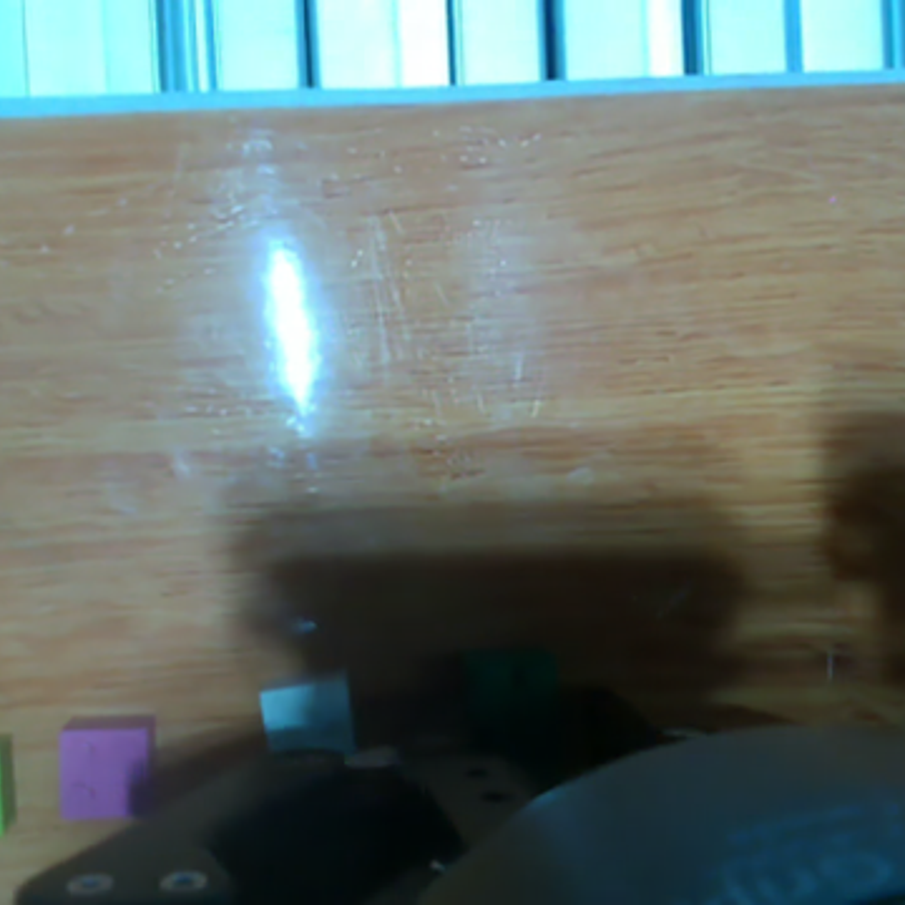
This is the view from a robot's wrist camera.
Prompt: How far does the camera sit from the small pale blue Lego block at 307,712?
Response: 0.205 m

Prompt: How distant is the small pink block at 106,745 from the small pale blue Lego block at 307,712?
Response: 0.037 m

Prompt: For a 0.03 m opening, is the small pink block at 106,745 narrow enough? (yes/no)
Response: yes

